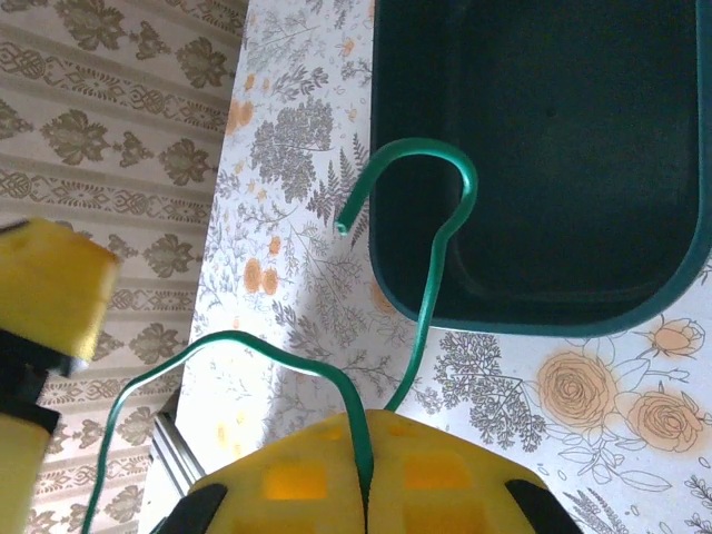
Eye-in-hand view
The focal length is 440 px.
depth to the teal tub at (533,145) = 0.25 m
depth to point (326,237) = 0.40 m
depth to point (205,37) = 0.60 m
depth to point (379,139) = 0.26 m
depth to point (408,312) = 0.23 m
